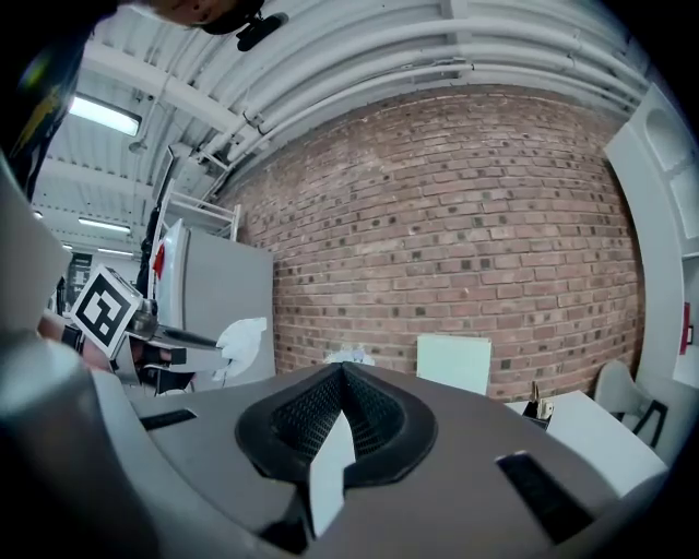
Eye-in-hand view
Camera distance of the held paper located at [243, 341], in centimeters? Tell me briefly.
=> 19.6 centimeters from the camera.
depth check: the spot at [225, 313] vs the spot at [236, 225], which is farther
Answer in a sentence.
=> It's the spot at [236, 225].
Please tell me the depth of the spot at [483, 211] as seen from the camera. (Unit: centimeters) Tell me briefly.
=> Looks like 55.1 centimeters.
